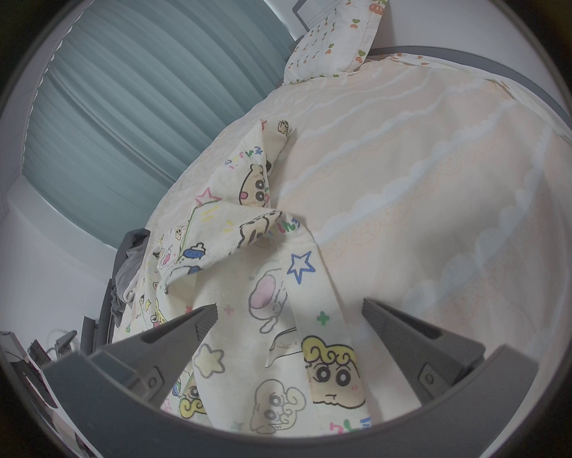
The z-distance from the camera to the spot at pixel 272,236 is 5.3 in.
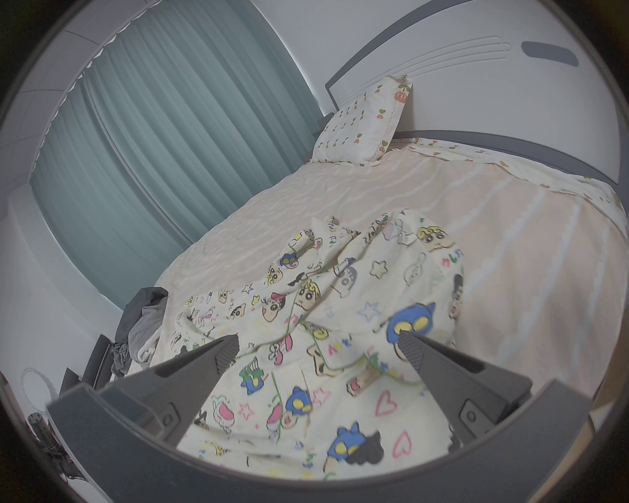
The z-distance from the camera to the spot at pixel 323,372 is 6.2 in.
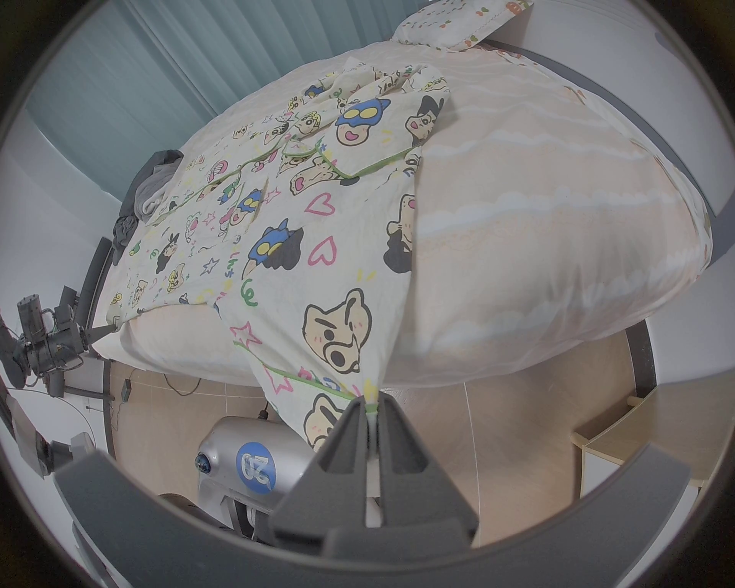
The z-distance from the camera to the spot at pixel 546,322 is 3.8 in.
